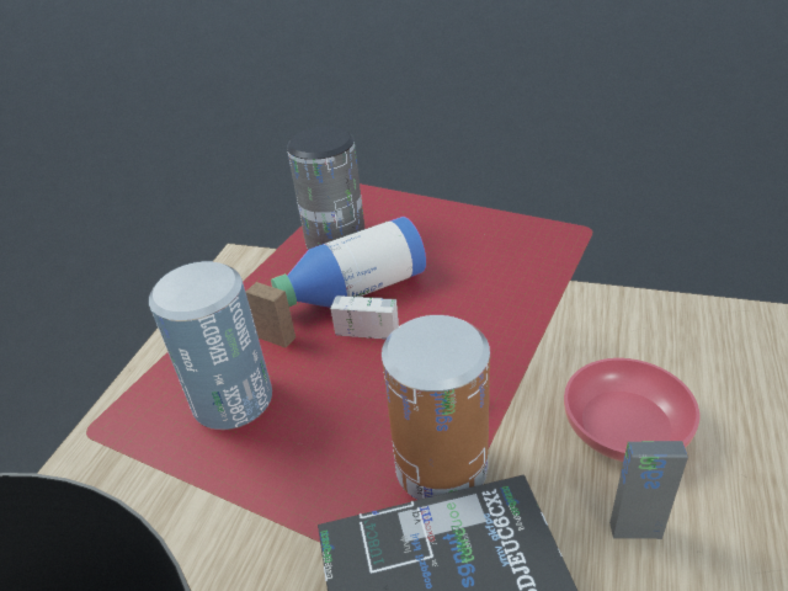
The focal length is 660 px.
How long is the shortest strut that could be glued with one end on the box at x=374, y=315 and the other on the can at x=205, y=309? 7.6cm
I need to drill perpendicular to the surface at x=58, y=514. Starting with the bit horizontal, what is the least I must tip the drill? 5 degrees
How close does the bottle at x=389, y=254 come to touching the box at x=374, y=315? 0.7cm
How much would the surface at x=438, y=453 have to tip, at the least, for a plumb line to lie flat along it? 0 degrees
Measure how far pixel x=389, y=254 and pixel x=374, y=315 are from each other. 6.9cm
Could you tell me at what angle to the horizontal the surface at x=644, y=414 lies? 0 degrees
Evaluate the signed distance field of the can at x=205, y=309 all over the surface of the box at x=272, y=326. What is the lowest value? 3.8cm
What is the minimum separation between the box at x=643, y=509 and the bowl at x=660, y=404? 3.5cm
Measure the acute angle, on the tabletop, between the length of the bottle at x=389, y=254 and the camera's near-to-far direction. 66 degrees
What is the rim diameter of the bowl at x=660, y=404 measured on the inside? 8.8cm
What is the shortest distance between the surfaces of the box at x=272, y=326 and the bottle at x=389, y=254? 0.9cm
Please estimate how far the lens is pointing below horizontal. 39 degrees
